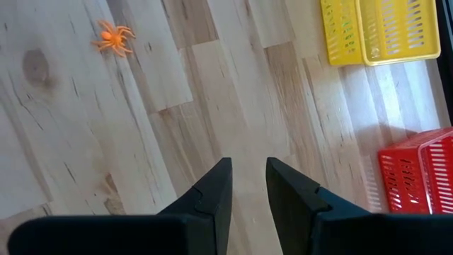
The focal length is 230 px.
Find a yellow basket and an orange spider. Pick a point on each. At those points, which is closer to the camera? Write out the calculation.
Yellow basket: pixel (381, 31), depth ≈ 29.0 cm
Orange spider: pixel (112, 35), depth ≈ 19.2 cm
Depths: 19.2 < 29.0
Closer to the camera: orange spider
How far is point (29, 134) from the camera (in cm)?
17.4
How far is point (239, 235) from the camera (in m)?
0.232
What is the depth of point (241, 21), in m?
0.234
